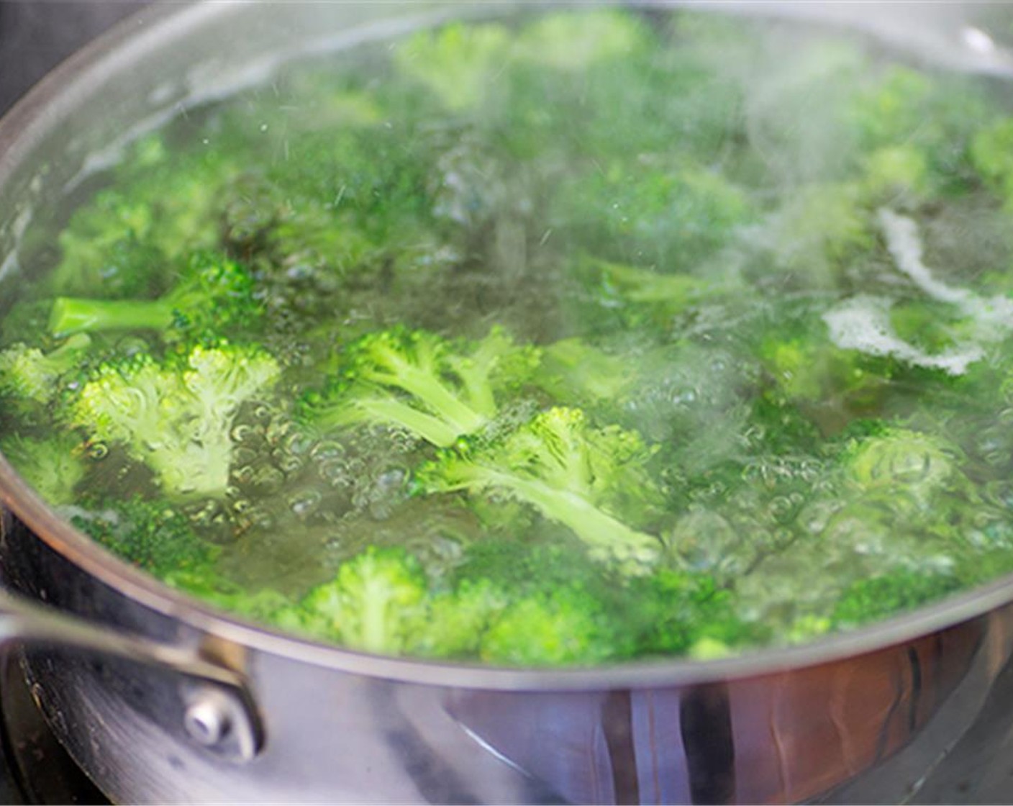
Seen from the camera, the broccoli crown located at column 563, row 480 lies at a depth of 433 mm.
The real-world distance between the broccoli stem located at column 575, row 514 and the broccoli crown located at column 563, row 480 is approximately 12 mm.
Relative to the camera, the spot at column 839, row 131 sits at a depth of 568 mm.
The estimated distance from the spot at column 858, row 546 to the spot at column 839, row 131 is 195 mm.
